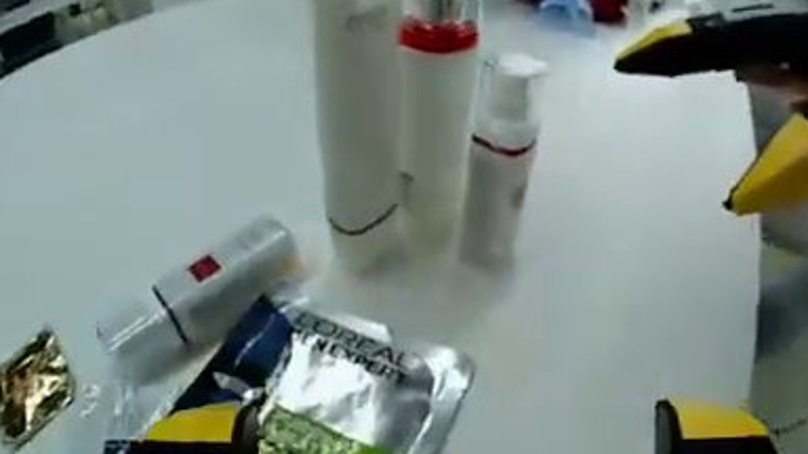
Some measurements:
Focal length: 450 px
(1) Would you say the small pump bottle at pixel (499,162) is narrower than 63 millimeters? Write 1 for yes and 0 for no.
Solution: 1
(2) Pretend the robot grabs the small pump bottle at pixel (499,162) and brings it to the small silver tube at pixel (198,291). Does the gripper carry it left or right in the frame?
Solution: left
(3) Toward the small pump bottle at pixel (499,162), does the tall white tube at pixel (356,89) need to move up or down in the image?
Solution: down
